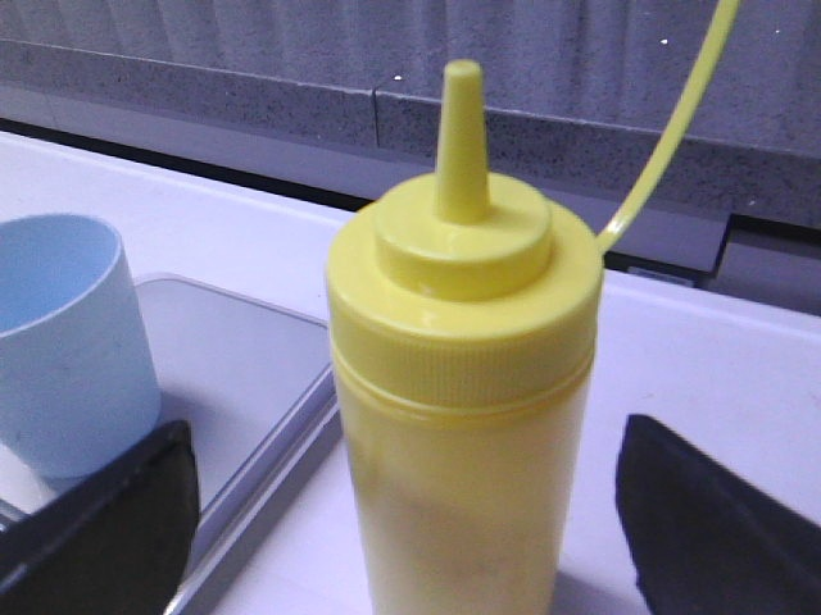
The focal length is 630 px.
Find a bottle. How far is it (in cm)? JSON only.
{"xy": [462, 386], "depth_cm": 12.9}
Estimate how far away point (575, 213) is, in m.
0.41
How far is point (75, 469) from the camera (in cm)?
24.4
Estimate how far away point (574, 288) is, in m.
0.13
